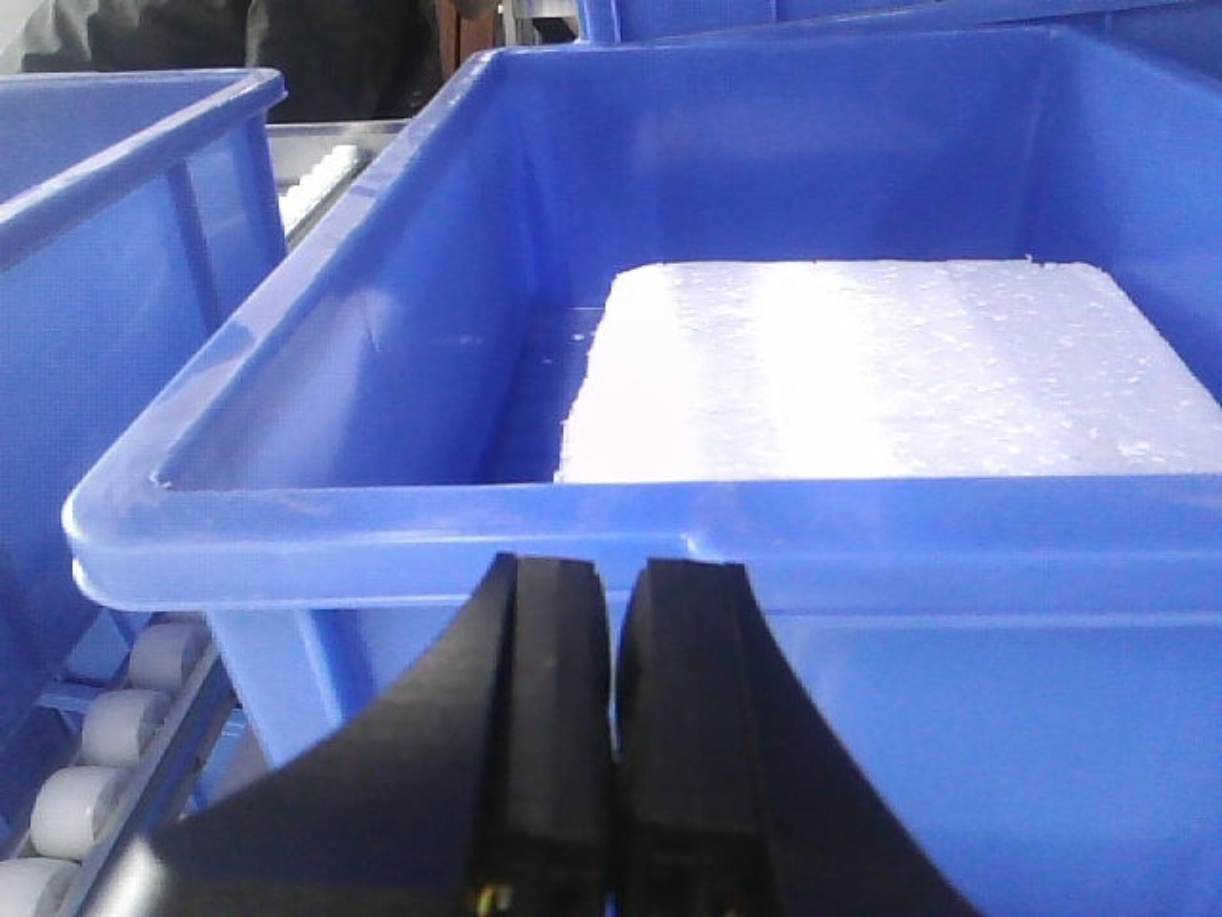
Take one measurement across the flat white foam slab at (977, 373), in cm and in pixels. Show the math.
True size ~ 24.3 cm
Edges: (587, 373), (1192, 373)
Size in pixels = 1192 - 587 = 605 px
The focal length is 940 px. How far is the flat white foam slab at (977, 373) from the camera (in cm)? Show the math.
Depth = focal length * true size / size in pixels = 940 * 24.3 / 605 = 37.8 cm
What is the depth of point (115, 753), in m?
0.328
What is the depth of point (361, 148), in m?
1.117
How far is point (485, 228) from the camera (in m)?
0.488
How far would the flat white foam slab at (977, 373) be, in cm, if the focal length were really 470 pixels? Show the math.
Depth = focal length * true size / size in pixels = 470 * 24.3 / 605 = 18.9 cm
